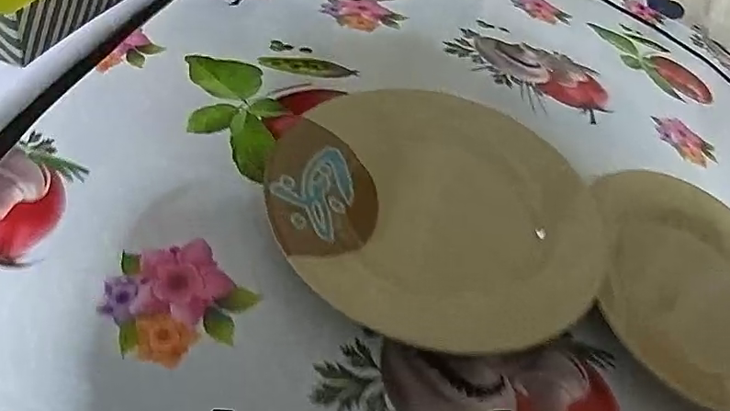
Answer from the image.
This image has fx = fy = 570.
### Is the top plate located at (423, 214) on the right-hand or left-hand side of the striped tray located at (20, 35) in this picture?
right

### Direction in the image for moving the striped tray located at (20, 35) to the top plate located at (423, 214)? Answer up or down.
down

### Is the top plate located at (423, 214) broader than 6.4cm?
yes

